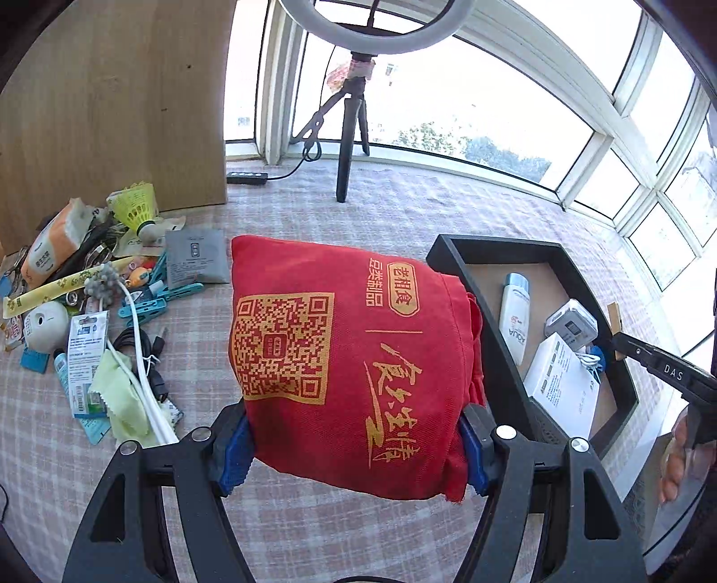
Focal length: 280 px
<question>Range to the spot at (340, 329), in centimeters? Number only.</question>
<answer>8.8</answer>
<question>Nearer to camera: the spot at (306, 506), or the spot at (344, 422)?</question>
<answer>spot at (344, 422)</answer>
<question>What distance separates the spot at (469, 116) from the camera, in centimeters? Number only.</question>
<answer>45.7</answer>
<question>Is the spot at (416, 289) less than 5 cm away from where the picture was taken? Write 1 for yes and 0 for no.</question>
<answer>0</answer>
<question>Estimate the distance that separates the spot at (539, 215) and the spot at (416, 289). [centimeters] Number only.</question>
<answer>69.8</answer>
